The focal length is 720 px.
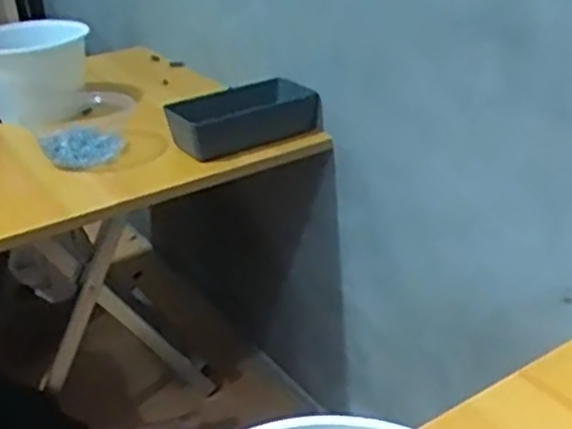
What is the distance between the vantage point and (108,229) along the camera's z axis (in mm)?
927

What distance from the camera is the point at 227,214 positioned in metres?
1.631

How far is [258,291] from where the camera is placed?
1.732 meters

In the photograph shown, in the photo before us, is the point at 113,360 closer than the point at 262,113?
No

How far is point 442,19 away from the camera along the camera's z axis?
70.4 centimetres

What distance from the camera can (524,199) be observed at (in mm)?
698

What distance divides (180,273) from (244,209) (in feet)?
0.693

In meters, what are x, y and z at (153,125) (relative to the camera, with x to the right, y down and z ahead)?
(-0.201, -0.135, 1.086)

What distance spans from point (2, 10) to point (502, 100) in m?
1.382

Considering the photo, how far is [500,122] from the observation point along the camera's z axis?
0.697 meters

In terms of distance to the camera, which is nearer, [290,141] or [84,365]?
[290,141]

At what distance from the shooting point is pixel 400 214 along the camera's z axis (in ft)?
2.893

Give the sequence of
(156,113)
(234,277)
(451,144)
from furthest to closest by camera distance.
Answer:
(234,277) → (156,113) → (451,144)

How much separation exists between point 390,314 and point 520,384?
1.479 ft

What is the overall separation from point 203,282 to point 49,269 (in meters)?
0.562

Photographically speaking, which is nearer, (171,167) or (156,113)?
(171,167)

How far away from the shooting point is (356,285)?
1.004 m

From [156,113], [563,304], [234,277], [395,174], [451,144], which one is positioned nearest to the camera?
[563,304]

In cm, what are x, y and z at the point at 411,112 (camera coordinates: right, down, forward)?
(14.0, -11.3, 79.9)

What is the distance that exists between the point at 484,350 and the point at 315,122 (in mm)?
353

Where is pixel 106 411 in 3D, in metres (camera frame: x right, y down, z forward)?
(-0.378, 0.416, 1.514)

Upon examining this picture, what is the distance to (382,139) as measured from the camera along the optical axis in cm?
85.9

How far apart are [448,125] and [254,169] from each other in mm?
245
